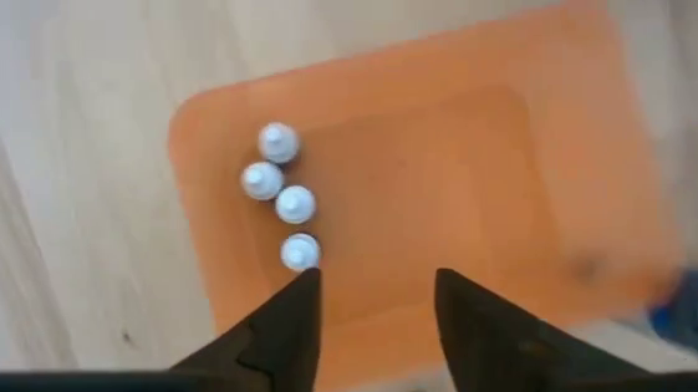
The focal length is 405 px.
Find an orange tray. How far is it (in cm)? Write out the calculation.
Location: (448, 175)
Edge pixels: (199, 266), (650, 141)
Apparent size = √((650 − 199)² + (266 − 141)²) = 468 px
True size ≈ 26.5 cm
Distance from the camera = focal length × true size ÷ apparent size = 405 × 26.5 ÷ 468 = 22.9 cm
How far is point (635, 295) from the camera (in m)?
0.23
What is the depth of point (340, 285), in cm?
22.4
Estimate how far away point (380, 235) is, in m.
0.22
